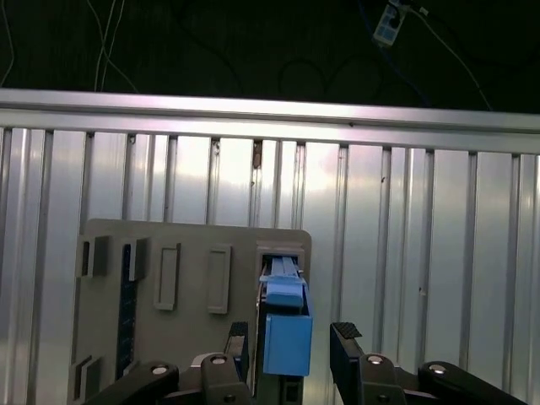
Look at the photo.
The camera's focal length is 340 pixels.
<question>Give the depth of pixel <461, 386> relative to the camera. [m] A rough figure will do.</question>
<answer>0.10 metres</answer>
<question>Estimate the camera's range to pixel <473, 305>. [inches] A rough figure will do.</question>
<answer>12 inches</answer>
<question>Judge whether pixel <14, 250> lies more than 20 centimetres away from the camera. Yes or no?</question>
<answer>yes</answer>
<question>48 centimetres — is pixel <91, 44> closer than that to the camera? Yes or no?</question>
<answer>no</answer>
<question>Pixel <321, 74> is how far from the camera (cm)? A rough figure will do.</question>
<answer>114 centimetres</answer>
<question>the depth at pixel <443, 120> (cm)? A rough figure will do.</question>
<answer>31 centimetres</answer>
